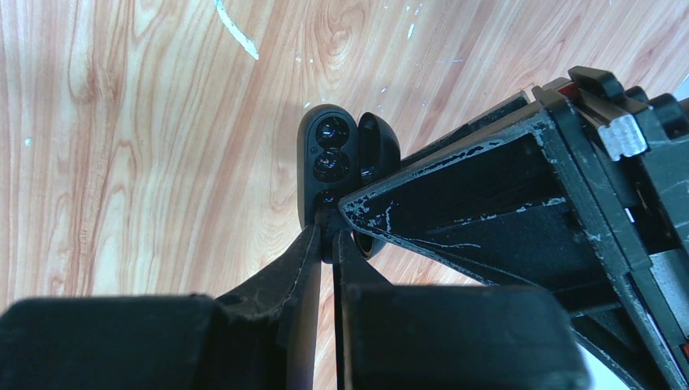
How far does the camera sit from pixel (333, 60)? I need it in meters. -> 0.196 m
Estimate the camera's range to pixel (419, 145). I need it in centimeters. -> 27.0 cm
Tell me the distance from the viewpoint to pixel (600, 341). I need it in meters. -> 0.105 m
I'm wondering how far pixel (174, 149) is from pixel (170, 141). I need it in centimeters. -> 0.4 cm
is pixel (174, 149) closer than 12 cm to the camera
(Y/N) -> N
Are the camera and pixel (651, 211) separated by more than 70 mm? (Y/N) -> Y
